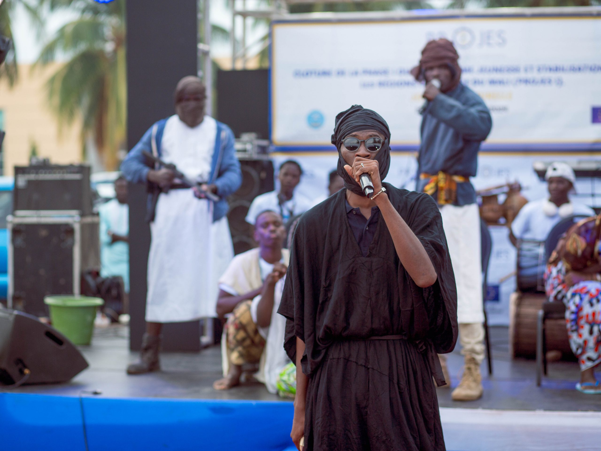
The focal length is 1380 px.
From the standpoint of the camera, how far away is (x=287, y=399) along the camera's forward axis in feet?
28.1

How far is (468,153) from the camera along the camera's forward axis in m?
8.76

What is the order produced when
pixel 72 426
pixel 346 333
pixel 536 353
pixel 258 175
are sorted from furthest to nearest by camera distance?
pixel 258 175 → pixel 536 353 → pixel 72 426 → pixel 346 333

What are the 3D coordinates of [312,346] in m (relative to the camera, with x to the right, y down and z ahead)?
(0.03, 0.36, 4.11)

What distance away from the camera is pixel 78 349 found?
10984mm

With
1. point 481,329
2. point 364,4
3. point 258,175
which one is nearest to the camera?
point 481,329

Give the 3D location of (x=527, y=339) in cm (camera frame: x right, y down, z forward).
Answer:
(186, 94, 1128)

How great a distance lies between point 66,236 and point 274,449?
28.5 feet

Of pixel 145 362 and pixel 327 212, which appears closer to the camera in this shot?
pixel 327 212

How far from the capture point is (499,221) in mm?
14477

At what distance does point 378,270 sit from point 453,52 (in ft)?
15.7

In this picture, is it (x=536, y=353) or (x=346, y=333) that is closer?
(x=346, y=333)

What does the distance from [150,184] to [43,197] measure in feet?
18.4

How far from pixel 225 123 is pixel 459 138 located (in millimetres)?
7152

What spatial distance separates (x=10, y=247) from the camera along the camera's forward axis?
1534 centimetres

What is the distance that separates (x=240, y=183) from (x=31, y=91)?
5539 cm

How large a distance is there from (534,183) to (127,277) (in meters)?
4.79

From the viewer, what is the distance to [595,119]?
13953 millimetres

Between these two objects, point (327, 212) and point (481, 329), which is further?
point (481, 329)

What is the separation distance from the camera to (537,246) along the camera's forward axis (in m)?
11.9

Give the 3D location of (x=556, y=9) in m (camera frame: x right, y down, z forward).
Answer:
(2.59, -2.19, 13.92)

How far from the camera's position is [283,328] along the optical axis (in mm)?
8891

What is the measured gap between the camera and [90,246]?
1602 cm
